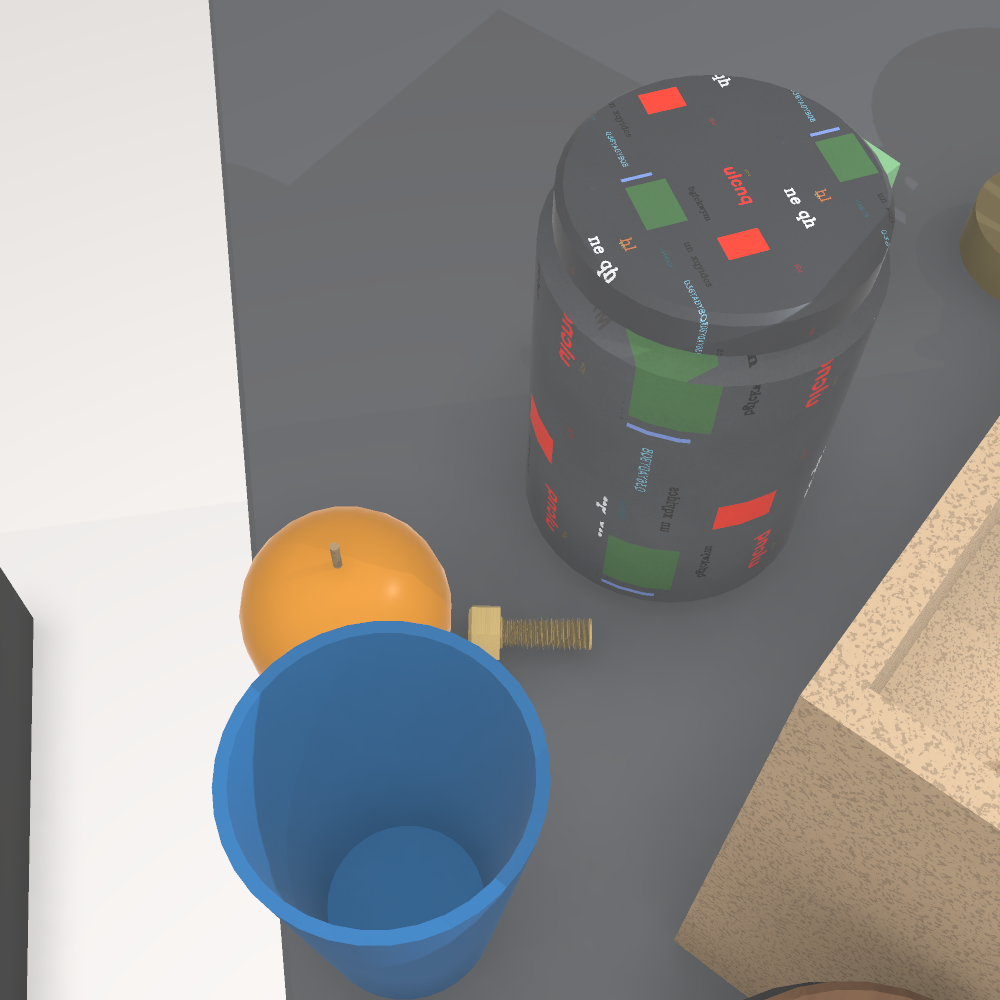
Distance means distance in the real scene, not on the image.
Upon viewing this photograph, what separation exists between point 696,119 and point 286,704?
0.174 m

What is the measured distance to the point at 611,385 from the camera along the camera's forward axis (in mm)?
331

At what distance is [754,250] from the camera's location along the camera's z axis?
0.312m

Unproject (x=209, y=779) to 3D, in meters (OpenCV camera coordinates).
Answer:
(-0.228, 0.219, 1.050)

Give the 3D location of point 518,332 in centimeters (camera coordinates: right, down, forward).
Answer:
(0.7, -5.9, 47.4)

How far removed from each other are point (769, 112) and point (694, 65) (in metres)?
0.226

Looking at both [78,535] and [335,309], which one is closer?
[335,309]

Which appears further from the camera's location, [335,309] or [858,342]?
[335,309]

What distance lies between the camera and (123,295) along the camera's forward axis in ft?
4.271

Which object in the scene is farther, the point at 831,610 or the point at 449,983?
the point at 831,610

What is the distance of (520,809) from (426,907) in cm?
8.2

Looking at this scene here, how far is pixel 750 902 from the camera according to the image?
12.02 inches

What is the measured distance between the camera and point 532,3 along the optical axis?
1.856 ft

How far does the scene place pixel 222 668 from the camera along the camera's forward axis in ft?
3.606

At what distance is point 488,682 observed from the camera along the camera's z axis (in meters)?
0.294

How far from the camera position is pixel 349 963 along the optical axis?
0.293m

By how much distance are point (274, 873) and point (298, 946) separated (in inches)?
2.81
